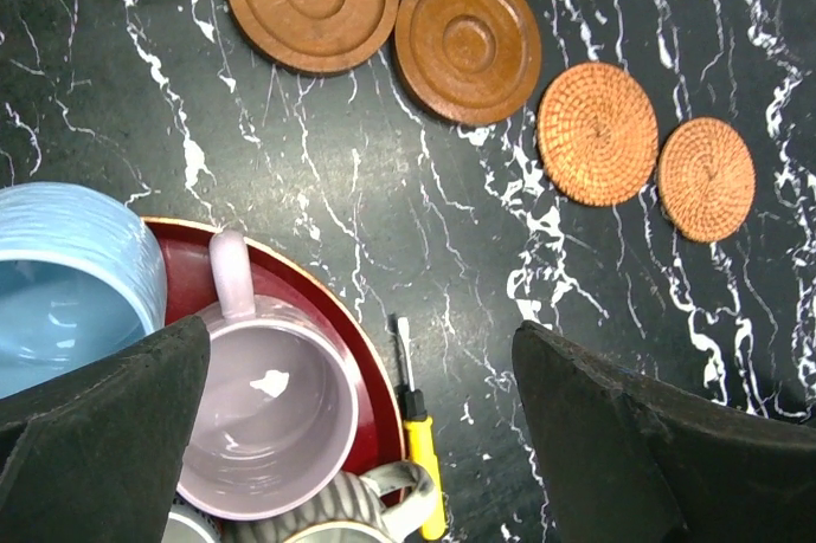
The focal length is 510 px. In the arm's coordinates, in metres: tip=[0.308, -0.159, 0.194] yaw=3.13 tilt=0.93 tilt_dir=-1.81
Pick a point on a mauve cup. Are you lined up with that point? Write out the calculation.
Mauve cup: at (270, 407)
Going straight down, the gripper lands at: (286, 300)
Error right in the picture ≈ -0.009 m
Error up in the picture ≈ -0.058 m
Picture right, in the arm's axes = (cos(yaw), sin(yaw)) = (cos(3.13), sin(3.13)) = (-1.000, 0.012)
Picture up, in the arm's axes = (-sin(yaw), cos(yaw)) = (-0.012, -1.000)
Move = error right × picture right + error up × picture up = -0.009 × (-1.000, 0.012) + (-0.058) × (-0.012, -1.000) = (0.010, 0.058) m
Goal = tip + move = (0.308, -0.159) + (0.010, 0.058) = (0.318, -0.101) m
Distance to move = √(0.010² + 0.058²) = 0.059 m
Lined up (within 0.02 m)? 0.059 ≥ 0.02, so no
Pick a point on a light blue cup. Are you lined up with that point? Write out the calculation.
Light blue cup: at (17, 296)
Going straight down, the gripper lands at: (286, 300)
Error right in the picture ≈ -0.135 m
Error up in the picture ≈ 0.002 m
Picture right, in the arm's axes = (cos(yaw), sin(yaw)) = (cos(3.13), sin(3.13)) = (-1.000, 0.012)
Picture up, in the arm's axes = (-sin(yaw), cos(yaw)) = (-0.012, -1.000)
Move = error right × picture right + error up × picture up = -0.135 × (-1.000, 0.012) + 0.002 × (-0.012, -1.000) = (0.135, -0.004) m
Goal = tip + move = (0.308, -0.159) + (0.135, -0.004) = (0.443, -0.163) m
Distance to move = √(0.135² + (-0.004)²) = 0.135 m
Lined up (within 0.02 m)? 0.135 ≥ 0.02, so no
